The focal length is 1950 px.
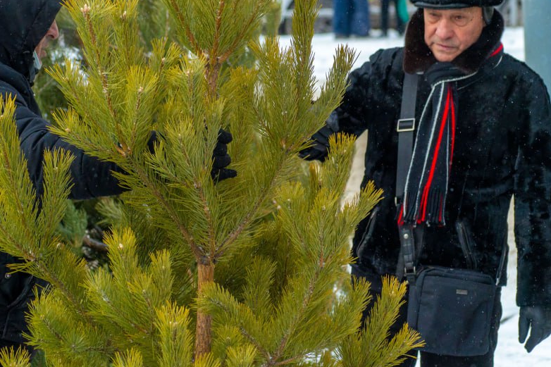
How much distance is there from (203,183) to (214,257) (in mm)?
365

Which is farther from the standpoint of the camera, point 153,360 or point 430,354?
point 430,354

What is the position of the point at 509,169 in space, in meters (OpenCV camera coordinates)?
(0.63, -0.04, 5.30)

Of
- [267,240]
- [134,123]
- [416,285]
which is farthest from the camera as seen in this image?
[416,285]

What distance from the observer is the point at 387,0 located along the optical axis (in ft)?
86.0

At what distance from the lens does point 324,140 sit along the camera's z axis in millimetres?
4993

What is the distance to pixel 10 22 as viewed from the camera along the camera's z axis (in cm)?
412

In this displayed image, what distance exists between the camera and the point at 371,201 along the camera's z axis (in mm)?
3768

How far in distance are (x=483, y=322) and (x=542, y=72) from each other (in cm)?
419

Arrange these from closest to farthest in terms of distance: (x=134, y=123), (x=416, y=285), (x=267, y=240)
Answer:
(x=134, y=123), (x=267, y=240), (x=416, y=285)

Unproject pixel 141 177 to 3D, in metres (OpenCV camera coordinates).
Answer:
(-0.25, -0.01, 3.59)

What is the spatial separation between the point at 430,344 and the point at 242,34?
159 cm

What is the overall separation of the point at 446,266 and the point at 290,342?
5.28 feet

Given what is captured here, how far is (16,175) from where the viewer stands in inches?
136

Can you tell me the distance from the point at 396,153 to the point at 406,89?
19cm

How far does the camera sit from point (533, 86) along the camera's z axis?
524 cm

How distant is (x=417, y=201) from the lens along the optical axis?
201 inches

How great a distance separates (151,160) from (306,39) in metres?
0.39

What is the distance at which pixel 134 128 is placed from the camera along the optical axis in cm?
343

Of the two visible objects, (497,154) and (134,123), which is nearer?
(134,123)

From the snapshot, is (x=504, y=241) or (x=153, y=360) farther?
(x=504, y=241)

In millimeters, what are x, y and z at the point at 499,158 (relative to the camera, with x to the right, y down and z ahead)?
(606, -68, 5270)

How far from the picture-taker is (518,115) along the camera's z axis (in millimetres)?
5216
